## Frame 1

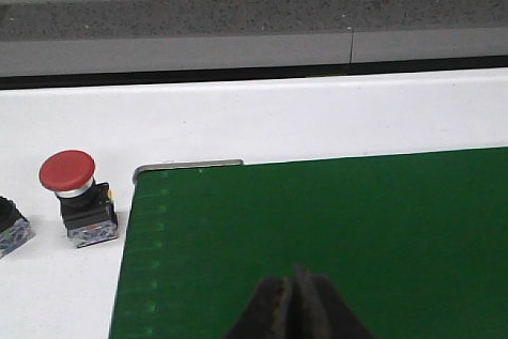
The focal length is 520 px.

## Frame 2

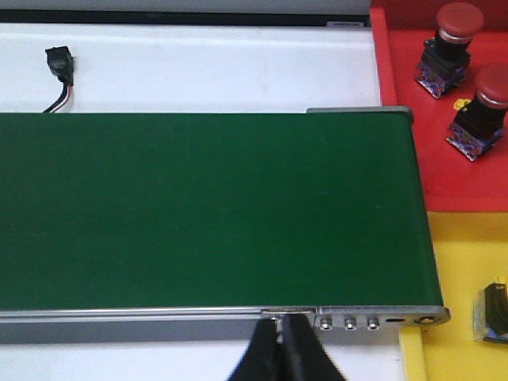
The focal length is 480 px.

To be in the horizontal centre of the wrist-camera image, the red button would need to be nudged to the left.
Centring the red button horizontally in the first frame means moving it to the right.
